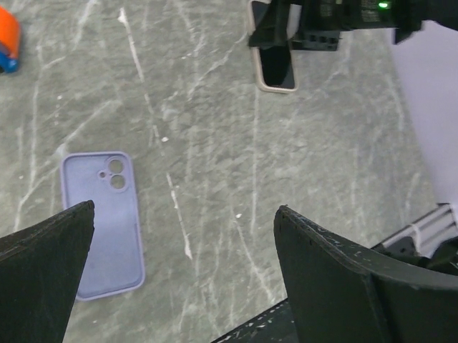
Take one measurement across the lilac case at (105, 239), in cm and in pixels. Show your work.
Real size ≈ 15.3 cm
Opposite edges: (93, 153), (113, 294)
Size in the image = √((113 - 93)² + (294 - 153)²) = 142 px
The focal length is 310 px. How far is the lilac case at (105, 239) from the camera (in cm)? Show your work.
Distance from the camera = focal length × real size / size in the image = 310 × 15.3 / 142 = 33.4 cm
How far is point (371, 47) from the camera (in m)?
0.645
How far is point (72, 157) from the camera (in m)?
0.330
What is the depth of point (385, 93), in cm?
64.2
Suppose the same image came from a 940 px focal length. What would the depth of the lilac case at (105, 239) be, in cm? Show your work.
Distance from the camera = focal length × real size / size in the image = 940 × 15.3 / 142 = 101.3 cm
